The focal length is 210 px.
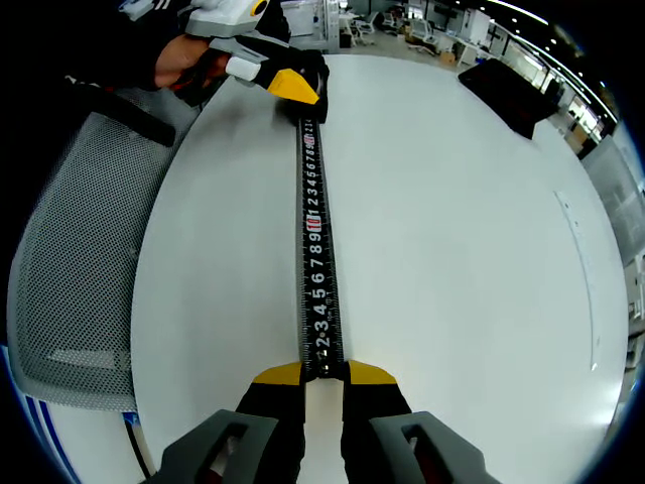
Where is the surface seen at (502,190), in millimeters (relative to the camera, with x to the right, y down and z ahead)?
(198, -74, 169)

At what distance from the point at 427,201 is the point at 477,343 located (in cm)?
12.3

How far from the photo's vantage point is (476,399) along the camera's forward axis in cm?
10.5

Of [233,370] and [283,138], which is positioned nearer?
[233,370]

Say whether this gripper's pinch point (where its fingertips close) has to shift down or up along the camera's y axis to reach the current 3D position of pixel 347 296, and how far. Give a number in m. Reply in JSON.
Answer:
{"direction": "up", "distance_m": 0.035}

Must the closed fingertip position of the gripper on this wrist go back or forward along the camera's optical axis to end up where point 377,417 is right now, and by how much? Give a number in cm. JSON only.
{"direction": "back", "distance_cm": 7.0}

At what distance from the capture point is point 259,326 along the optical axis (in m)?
0.134

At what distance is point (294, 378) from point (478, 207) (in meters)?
0.204

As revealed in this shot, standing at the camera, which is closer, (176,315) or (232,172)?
(176,315)

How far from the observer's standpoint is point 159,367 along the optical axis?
12.0 centimetres

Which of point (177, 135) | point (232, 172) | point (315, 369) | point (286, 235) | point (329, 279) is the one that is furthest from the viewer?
point (177, 135)

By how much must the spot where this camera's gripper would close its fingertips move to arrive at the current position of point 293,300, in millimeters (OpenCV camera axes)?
(-25, -32, 13)

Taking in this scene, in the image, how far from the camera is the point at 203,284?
0.145 m

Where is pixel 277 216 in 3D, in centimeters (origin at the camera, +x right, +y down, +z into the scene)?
(-3.7, -3.1, 16.3)

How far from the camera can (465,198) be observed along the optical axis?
16.4 cm

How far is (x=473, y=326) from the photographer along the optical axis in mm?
126

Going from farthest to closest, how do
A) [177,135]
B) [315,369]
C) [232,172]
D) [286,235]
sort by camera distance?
[177,135]
[232,172]
[286,235]
[315,369]

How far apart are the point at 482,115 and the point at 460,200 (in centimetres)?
24.0

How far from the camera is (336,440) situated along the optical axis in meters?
0.103

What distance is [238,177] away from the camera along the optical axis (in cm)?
18.0

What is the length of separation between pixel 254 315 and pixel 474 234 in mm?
187

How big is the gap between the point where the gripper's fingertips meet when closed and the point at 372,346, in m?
0.027

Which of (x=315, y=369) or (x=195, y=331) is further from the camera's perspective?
(x=195, y=331)

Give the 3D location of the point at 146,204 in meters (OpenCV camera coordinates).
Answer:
(-0.232, -0.068, 0.201)

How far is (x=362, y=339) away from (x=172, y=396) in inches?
6.28

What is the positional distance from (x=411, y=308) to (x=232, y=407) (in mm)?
145

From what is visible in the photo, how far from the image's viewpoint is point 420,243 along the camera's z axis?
5.92 inches
